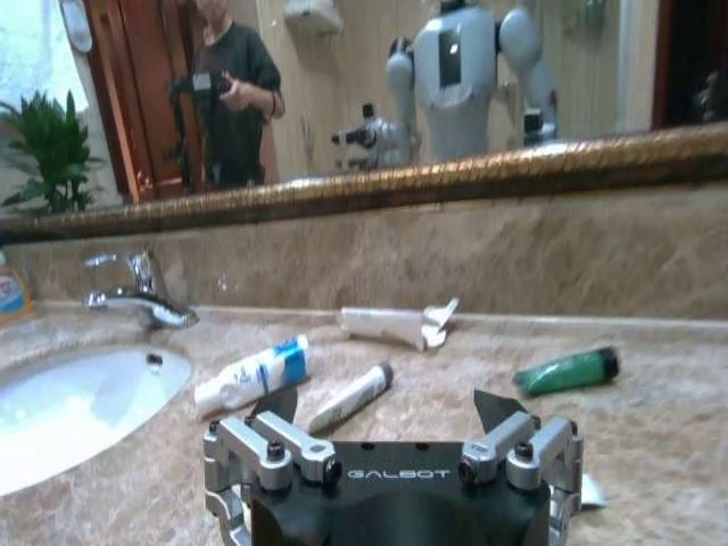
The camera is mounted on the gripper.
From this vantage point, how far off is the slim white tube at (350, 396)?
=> Roughly 40.2 centimetres.
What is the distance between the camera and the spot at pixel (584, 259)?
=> Roughly 48.9 centimetres.
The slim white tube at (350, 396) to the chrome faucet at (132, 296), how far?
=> Roughly 49.4 centimetres.
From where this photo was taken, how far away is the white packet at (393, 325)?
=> Roughly 51.0 centimetres.
